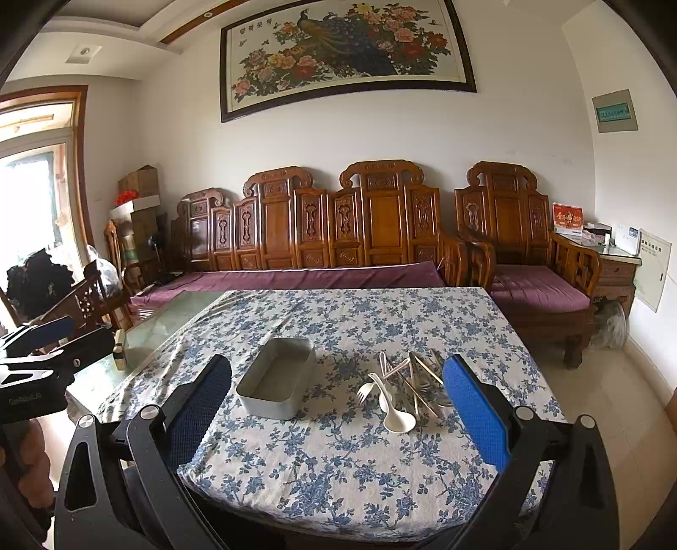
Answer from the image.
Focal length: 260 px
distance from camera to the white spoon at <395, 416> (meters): 0.42
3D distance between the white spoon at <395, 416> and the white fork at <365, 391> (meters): 0.08
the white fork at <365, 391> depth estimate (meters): 0.47
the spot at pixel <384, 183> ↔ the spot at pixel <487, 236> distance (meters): 0.72
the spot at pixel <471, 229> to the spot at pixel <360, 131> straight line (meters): 0.93
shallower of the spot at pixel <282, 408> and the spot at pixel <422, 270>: spot at pixel <282, 408>
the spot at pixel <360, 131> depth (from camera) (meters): 1.45
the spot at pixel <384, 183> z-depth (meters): 1.50
